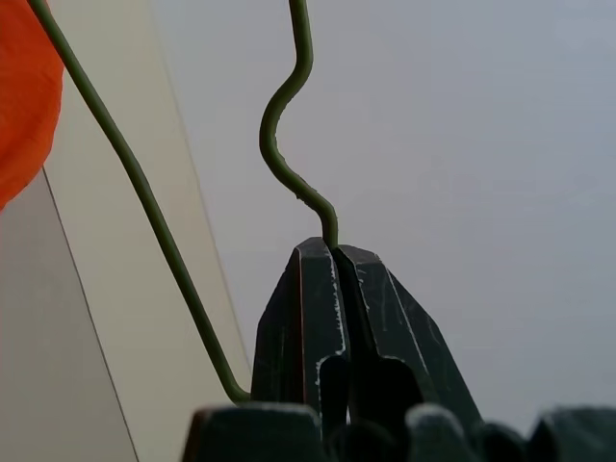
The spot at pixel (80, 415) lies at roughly 31.0 centimetres from the camera.
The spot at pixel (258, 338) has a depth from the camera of 6.7 centimetres.
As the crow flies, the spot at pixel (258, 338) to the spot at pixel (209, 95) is 63.8 centimetres.
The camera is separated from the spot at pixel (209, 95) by 63.7 centimetres.
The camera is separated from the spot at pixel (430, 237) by 60.4 centimetres.
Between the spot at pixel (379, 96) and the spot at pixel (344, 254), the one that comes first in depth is the spot at pixel (344, 254).
